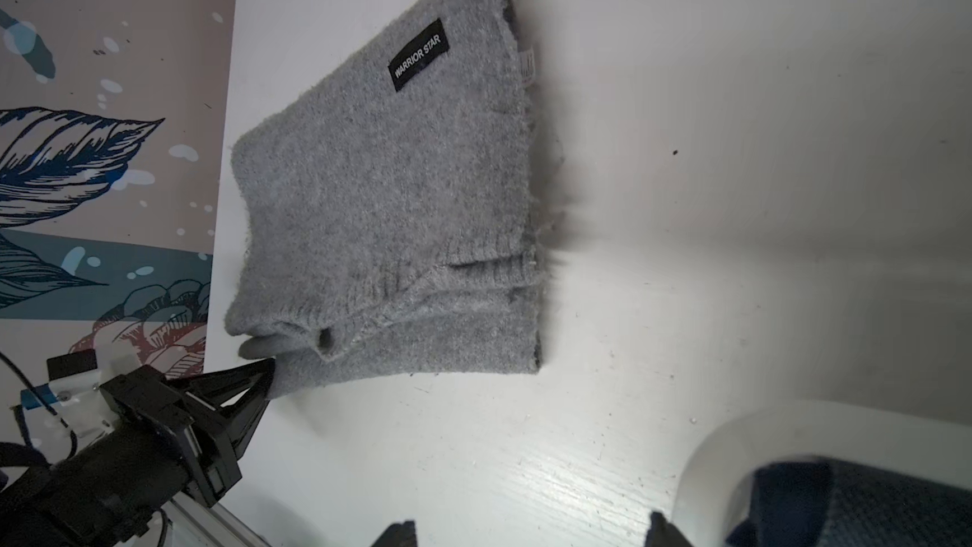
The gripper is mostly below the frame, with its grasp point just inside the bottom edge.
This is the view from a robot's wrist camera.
what move, relative to the hand itself, reaches the cloth at x=382, y=177
(Unit: centimeters) A rough figure will do. Just the number. Use signs: + is right and down and forward.
Answer:
(-10, -6, +21)
